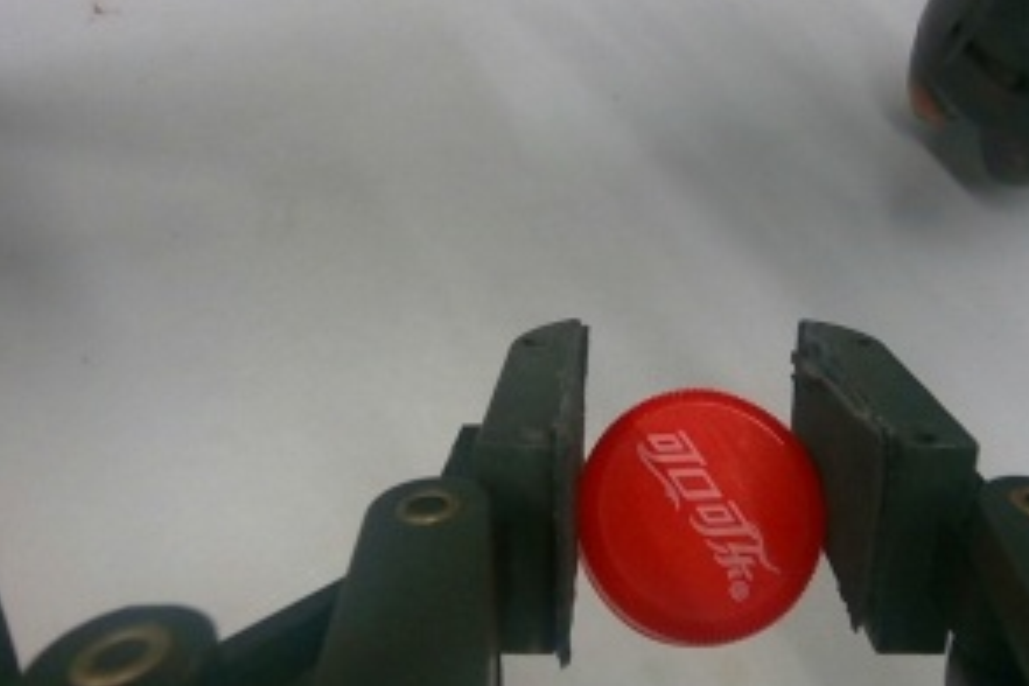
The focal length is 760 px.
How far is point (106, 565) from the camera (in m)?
0.184
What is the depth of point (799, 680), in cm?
16.5
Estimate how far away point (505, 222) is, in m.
0.214
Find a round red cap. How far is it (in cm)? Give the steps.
Location: (698, 498)
Endpoints: (701, 390), (701, 642)
Apparent size = 642 - 390 = 252 px
True size ≈ 2.9 cm
Depth = focal length × true size / apparent size = 760 × 2.9 / 252 = 8.7 cm
